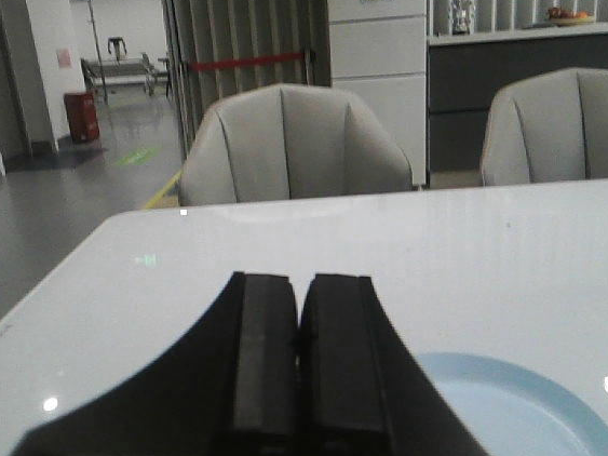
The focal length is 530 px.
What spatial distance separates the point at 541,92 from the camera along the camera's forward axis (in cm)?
106.0

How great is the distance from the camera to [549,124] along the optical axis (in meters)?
1.059

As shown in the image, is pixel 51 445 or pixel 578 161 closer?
pixel 51 445

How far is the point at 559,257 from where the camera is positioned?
62.8cm

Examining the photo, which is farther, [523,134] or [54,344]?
[523,134]

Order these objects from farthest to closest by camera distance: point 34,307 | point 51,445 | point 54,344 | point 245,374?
point 34,307
point 54,344
point 245,374
point 51,445

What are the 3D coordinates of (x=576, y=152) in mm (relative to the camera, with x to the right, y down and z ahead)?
(549, -152, 1070)

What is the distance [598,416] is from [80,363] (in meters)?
0.430

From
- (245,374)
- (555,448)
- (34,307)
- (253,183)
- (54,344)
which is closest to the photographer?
(245,374)

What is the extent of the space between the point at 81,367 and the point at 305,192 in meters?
0.744

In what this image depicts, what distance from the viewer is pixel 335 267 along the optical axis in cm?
65.1

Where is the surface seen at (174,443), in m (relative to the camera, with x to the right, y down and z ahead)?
(-0.015, 0.025, 0.065)

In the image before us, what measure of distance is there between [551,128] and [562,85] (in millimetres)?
93

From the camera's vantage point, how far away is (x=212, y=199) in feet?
3.559

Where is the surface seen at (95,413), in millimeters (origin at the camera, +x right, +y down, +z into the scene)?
(-26, 23, 69)

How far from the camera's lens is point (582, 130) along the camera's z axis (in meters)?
1.072

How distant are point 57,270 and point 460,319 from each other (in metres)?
0.519

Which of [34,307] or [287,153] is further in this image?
[287,153]

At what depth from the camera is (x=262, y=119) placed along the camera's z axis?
3.796 feet

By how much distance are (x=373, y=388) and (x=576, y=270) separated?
0.592 metres

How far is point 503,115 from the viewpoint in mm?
1042

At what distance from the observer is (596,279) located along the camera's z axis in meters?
0.574

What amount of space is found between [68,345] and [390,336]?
0.512 m
